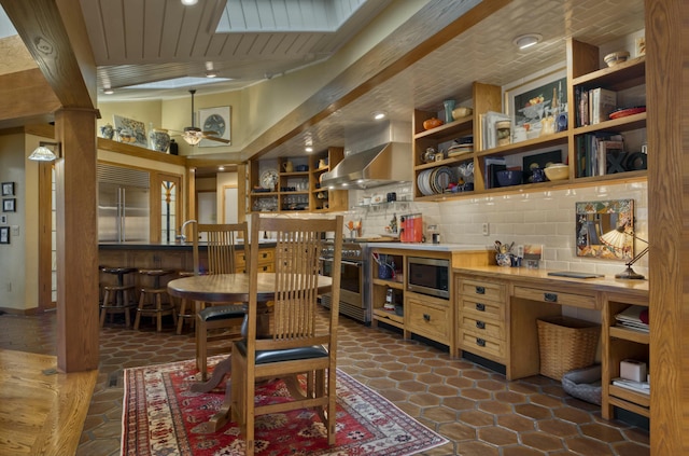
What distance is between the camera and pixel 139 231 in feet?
24.8

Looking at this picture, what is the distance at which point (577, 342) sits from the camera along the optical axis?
2.92 meters

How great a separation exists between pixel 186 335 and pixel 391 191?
3014 millimetres

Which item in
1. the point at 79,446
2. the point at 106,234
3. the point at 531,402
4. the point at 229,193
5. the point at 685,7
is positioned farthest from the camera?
the point at 229,193

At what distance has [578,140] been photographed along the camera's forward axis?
2.87 meters

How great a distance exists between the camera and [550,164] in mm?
3102

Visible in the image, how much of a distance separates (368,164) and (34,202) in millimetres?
4487

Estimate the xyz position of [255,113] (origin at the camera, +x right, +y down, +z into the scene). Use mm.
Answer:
(-1533, -1970, 7109)

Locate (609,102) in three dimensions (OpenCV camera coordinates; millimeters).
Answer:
(1791, -843, 2779)

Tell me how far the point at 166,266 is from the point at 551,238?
404 cm

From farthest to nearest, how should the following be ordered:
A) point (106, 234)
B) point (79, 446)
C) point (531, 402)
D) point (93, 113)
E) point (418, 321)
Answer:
point (106, 234) > point (418, 321) > point (93, 113) > point (531, 402) > point (79, 446)

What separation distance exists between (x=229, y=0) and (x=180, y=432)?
307 centimetres

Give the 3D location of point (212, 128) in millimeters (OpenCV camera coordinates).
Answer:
(-2542, -1909, 7938)

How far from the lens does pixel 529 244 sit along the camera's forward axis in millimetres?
3576

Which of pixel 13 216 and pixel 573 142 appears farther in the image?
pixel 13 216

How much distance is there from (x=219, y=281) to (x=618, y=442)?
2.41 metres

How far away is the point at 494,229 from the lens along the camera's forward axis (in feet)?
12.9

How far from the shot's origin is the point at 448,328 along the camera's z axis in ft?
11.9

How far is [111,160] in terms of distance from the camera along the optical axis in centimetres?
686

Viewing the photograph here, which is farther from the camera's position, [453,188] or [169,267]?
[169,267]

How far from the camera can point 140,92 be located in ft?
24.1

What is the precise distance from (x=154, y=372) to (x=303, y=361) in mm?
1761

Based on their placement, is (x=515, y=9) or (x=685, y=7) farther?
(x=515, y=9)
